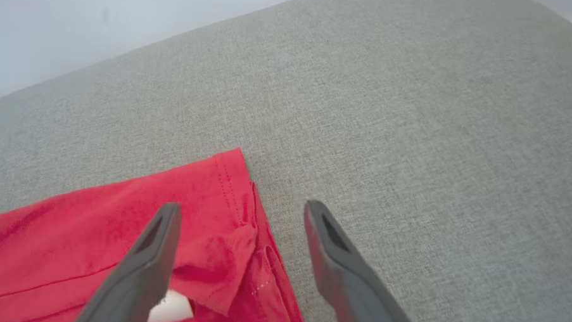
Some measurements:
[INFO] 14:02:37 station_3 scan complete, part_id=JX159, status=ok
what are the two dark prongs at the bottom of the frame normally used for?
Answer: gripping and picking up objects
Order the surface at (103, 68) and the surface at (442, 18) by distance to the camera: which is closest?
Answer: The surface at (442, 18) is closer to the camera.
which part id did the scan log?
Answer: The scan logged part id JX159.
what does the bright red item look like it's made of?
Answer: soft fabric
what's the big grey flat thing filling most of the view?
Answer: It's a flat work surface, like a tabletop, with a speckled or woven look.
Camera distance of the garment located at (37, 286)?
Answer: Depth: 167 millimeters.
